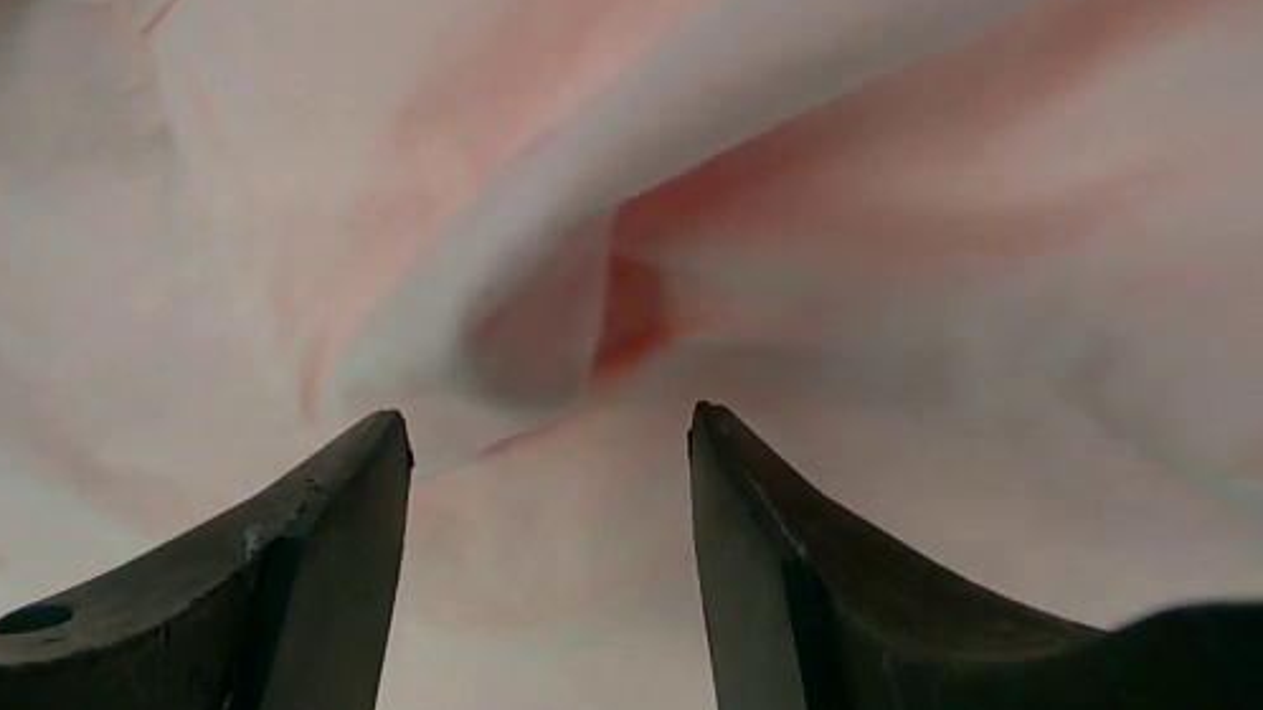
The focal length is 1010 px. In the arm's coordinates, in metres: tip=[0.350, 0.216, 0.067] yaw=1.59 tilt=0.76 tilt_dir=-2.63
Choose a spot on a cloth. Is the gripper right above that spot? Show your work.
Cloth: pixel (1020, 221)
Going straight down, the gripper lands at: (637, 368)
Gap right in the image: about 0.062 m
Gap up in the image: about 0.030 m
Image right, in the arm's axes = (cos(yaw), sin(yaw)) = (cos(1.59), sin(1.59)) = (-0.019, 1.000)
Image up, in the arm's axes = (-sin(yaw), cos(yaw)) = (-1.000, -0.019)
Move = gap right * image right + gap up * image up = 0.062 * (-0.019, 1.000) + 0.030 * (-1.000, -0.019) = (-0.031, 0.061) m
Target = tip + move = (0.350, 0.216) + (-0.031, 0.061) = (0.319, 0.277) m
Distance to move = sqrt((-0.031)^2 + 0.061^2) = 0.068 m
Lined up (within 0.02 m)? 0.068 >= 0.02, so no
